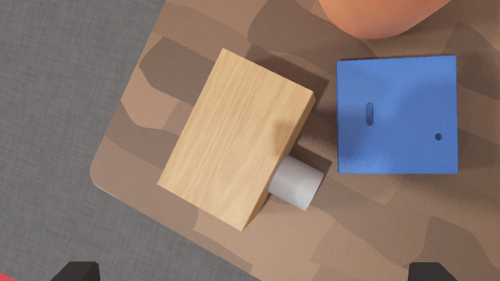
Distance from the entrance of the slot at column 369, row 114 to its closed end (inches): 0.2
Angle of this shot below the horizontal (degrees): 79
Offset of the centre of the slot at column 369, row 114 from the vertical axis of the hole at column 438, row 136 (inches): 1.6
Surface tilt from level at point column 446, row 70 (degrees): 0
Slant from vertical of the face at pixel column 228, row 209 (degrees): 90
